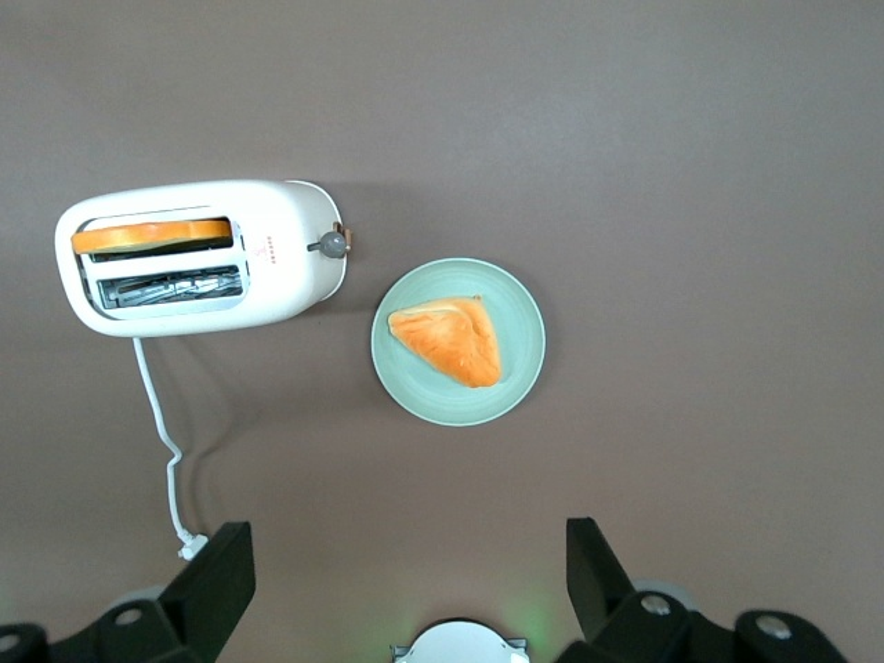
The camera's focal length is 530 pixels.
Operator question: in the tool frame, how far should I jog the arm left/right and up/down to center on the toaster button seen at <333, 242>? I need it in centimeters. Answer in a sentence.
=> The alignment correction needed for the toaster button seen at <333, 242> in the end effector's frame is 9.6 centimeters to the left and 9.2 centimeters up.
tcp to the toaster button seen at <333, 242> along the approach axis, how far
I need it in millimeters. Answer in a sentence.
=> For the fingertips to be even with the toaster button seen at <333, 242>, the arm must advance 344 millimeters.
